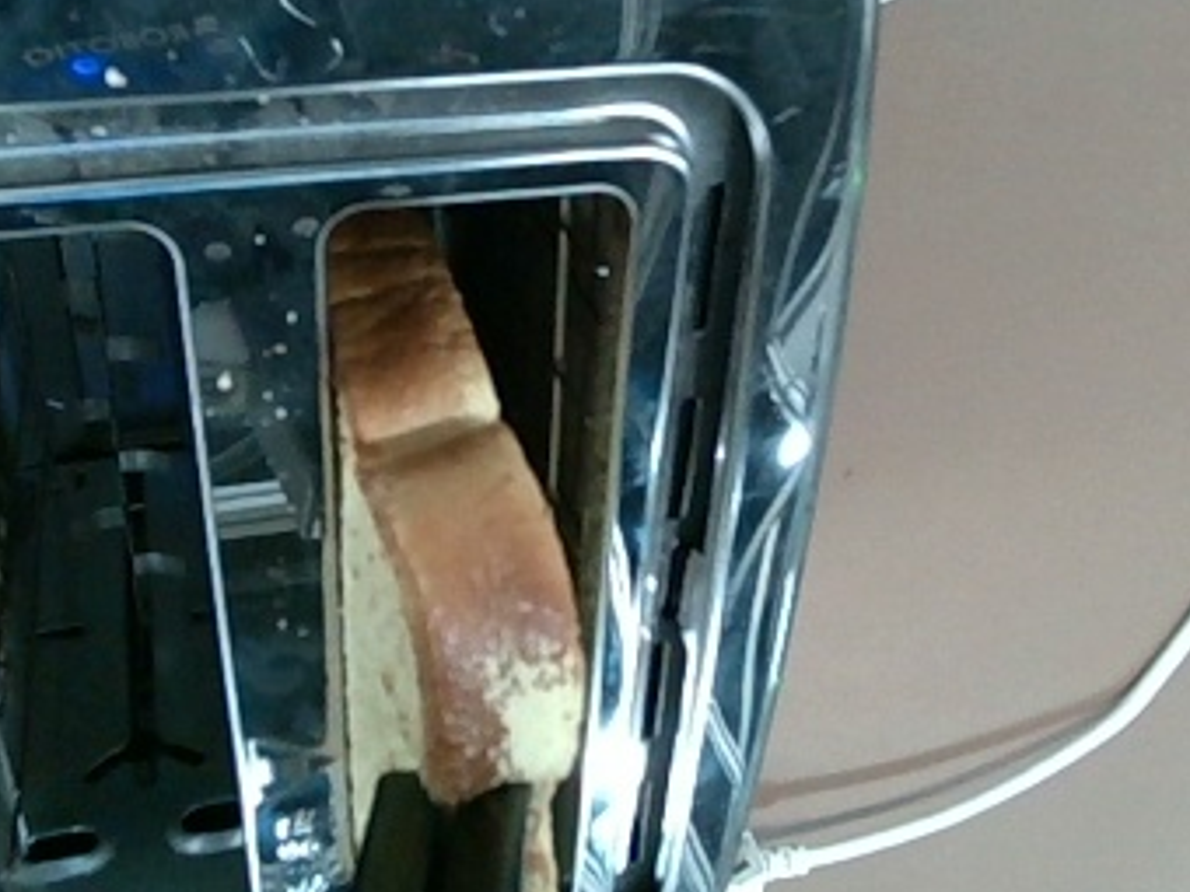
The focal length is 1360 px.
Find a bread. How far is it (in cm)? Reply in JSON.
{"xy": [456, 603], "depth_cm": 14.5}
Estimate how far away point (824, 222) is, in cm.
16.7
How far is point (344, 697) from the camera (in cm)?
18.2
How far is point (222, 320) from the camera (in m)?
0.15
